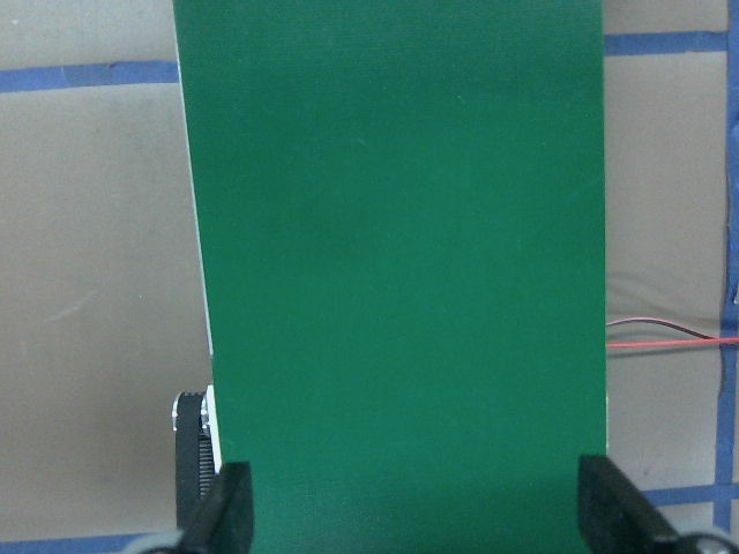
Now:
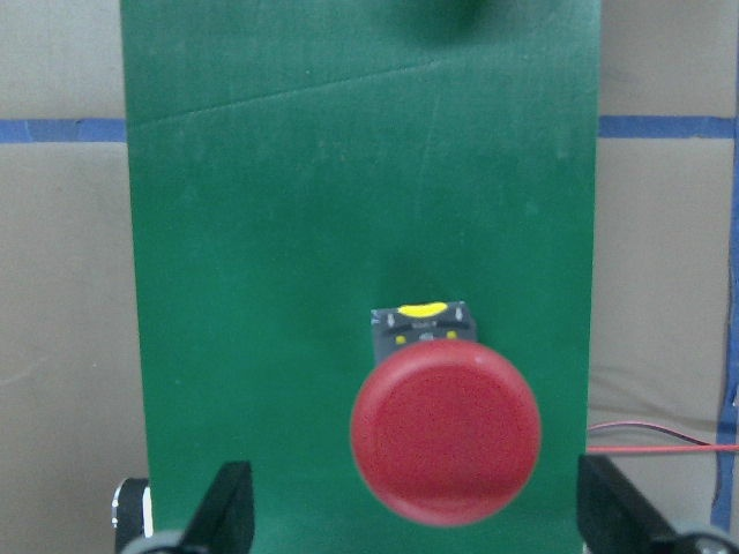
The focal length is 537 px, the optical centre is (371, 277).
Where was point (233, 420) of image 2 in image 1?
[284, 316]
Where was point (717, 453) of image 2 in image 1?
[721, 348]
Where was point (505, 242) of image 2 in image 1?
[522, 139]
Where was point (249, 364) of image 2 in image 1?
[296, 263]
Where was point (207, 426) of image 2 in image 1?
[261, 322]
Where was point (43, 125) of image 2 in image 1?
[78, 70]
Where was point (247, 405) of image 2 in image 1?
[296, 301]
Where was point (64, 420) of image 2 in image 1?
[114, 349]
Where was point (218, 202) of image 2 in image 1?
[261, 115]
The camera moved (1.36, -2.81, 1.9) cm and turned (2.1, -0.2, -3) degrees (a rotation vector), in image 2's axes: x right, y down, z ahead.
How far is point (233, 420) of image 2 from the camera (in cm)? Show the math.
Same point in image 1: (284, 316)
Lens distortion: small
Without the rotation = (284, 316) rotated by (-2.1, 0.2, 3) degrees = (283, 331)
Disparity in y = 331 − 420 = -89 px
Pixels from centre = 331 − 277 = 54 px
Depth = (focal length × move down − pixels from centre × move ahead) ÷ disparity = (537 × (-2.81) − 54 × 1.9) ÷ (-89) = (-1508.97 − 102.6) ÷ (-89) = -1611.57 ÷ (-89) = 18.1 cm
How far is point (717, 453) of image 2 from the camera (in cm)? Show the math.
Same point in image 1: (721, 348)
Lens distortion: small
Without the rotation = (721, 348) rotated by (-2.1, 0.2, 3) degrees = (721, 387)
Disparity in y = 387 − 453 = -66 px
Pixels from centre = 387 − 277 = 110 px
Depth = (focal length × move down − pixels from centre × move ahead) ÷ disparity = (537 × (-2.81) − 110 × 1.9) ÷ (-66) = (-1508.97 − 209) ÷ (-66) = -1717.97 ÷ (-66) = 26.0 cm
